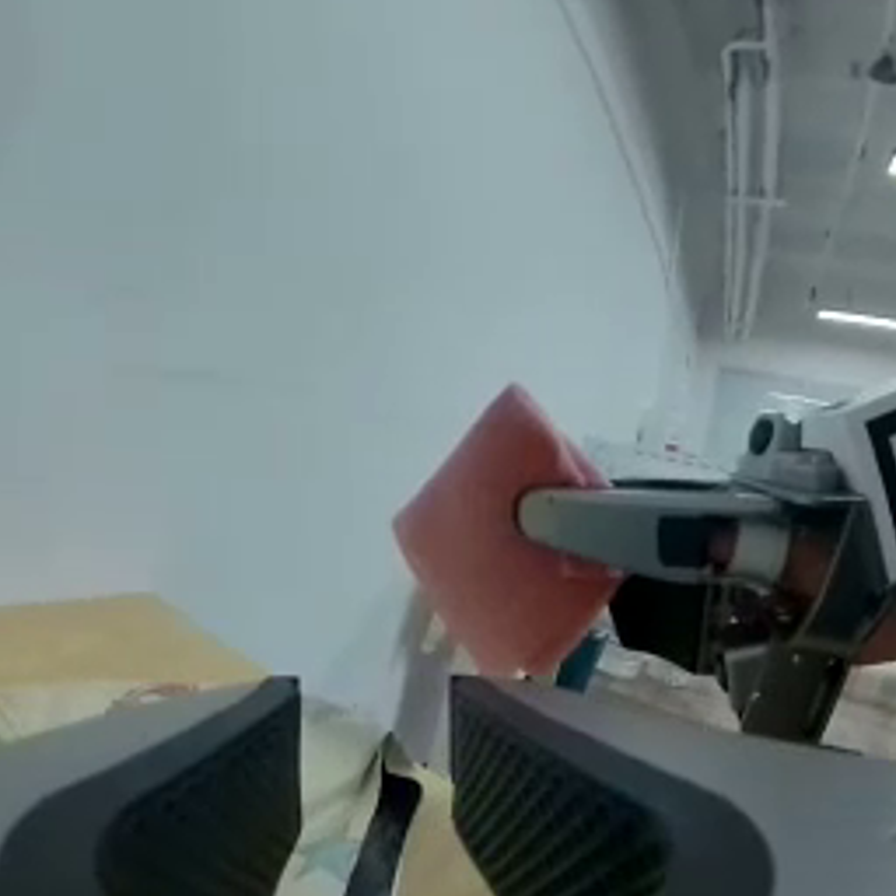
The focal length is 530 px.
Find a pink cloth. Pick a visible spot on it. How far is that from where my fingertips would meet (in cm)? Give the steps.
Where the fingertips would meet: at (421, 660), depth ≈ 11.0 cm
Pink cloth: at (512, 600), depth ≈ 22.2 cm
Ahead = object depth − fingertip depth = 22.2 − 11.0 = 11.2 cm
Right of the fingertips ≈ 4.8 cm
Down from the fingertips ≈ 2.7 cm
Total distance = √(ahead² + right² + down²) = √(11.2² + 4.8² + 2.7²) = 12.5 cm
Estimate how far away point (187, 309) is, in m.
0.506
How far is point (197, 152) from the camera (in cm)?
47.8
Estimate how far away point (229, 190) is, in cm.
51.6
